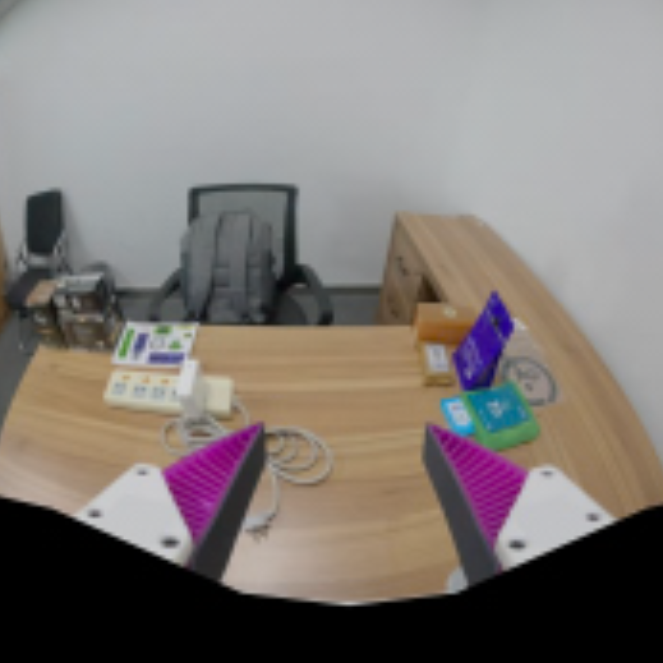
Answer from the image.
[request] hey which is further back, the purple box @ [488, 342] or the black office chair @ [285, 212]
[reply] black office chair
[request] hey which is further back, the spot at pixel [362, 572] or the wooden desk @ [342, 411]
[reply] wooden desk @ [342, 411]
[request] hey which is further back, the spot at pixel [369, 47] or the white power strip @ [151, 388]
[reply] spot at pixel [369, 47]
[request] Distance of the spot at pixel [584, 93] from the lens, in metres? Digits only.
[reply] 0.639
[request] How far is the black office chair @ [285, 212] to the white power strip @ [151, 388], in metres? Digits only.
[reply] 0.823
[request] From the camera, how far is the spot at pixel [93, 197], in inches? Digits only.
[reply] 54.6
